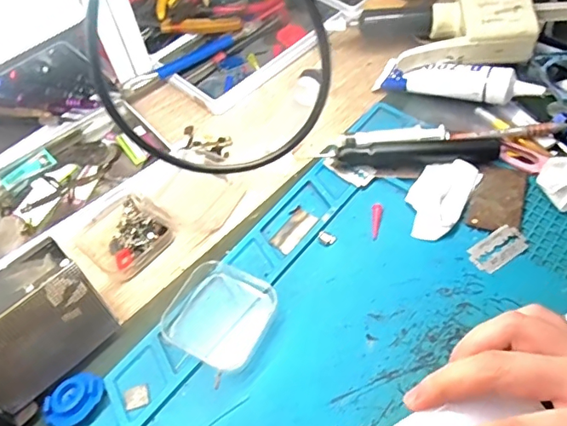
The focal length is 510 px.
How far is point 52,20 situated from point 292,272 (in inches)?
11.14

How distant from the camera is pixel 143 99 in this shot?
0.476m

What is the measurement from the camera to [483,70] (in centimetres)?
42.1

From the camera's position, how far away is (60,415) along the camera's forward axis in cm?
30.2

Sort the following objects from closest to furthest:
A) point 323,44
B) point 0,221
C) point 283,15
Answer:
1. point 323,44
2. point 0,221
3. point 283,15

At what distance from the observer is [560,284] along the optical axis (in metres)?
0.337

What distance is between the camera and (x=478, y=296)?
33.8cm

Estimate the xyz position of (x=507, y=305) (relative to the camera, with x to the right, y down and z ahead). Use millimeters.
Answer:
(147, 61, 332)

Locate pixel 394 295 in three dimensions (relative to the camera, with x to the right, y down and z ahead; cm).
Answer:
(7.5, 5.6, 34.3)

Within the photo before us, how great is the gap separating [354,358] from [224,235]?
0.440 ft

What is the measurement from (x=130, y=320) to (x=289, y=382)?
0.387 feet

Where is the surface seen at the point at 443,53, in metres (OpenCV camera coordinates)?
(0.137, -0.137, 0.433)

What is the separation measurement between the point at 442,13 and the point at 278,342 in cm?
32.9

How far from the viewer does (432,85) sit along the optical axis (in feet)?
1.448

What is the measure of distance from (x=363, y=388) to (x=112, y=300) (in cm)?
18.4

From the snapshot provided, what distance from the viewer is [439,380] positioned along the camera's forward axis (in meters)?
0.266

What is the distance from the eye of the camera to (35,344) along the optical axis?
0.290 m

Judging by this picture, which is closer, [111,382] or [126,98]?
[111,382]

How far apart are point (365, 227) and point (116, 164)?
217mm

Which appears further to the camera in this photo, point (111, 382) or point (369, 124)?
point (369, 124)

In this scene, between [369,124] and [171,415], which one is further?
[369,124]

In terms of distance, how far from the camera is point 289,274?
35.5 centimetres

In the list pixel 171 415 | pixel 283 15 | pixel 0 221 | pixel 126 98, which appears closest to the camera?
pixel 171 415
